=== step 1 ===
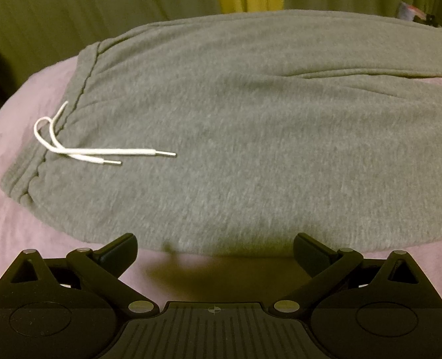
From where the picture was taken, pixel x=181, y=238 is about 20.8 cm away.
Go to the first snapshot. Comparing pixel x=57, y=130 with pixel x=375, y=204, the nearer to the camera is pixel x=375, y=204.
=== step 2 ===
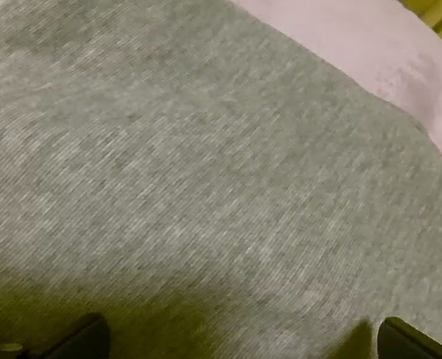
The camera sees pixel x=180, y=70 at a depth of 19.5 cm.
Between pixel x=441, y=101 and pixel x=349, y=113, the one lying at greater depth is pixel x=441, y=101.
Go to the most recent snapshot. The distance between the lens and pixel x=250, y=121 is 19.5 cm.
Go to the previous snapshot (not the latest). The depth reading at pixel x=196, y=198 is 22.2 cm.
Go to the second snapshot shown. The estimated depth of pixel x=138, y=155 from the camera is 17.0 cm.
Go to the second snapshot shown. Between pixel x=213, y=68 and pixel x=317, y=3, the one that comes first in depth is pixel x=213, y=68.
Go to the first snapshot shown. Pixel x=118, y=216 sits 22.1 cm from the camera.
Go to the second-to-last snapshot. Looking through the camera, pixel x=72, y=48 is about 102.6 cm away.
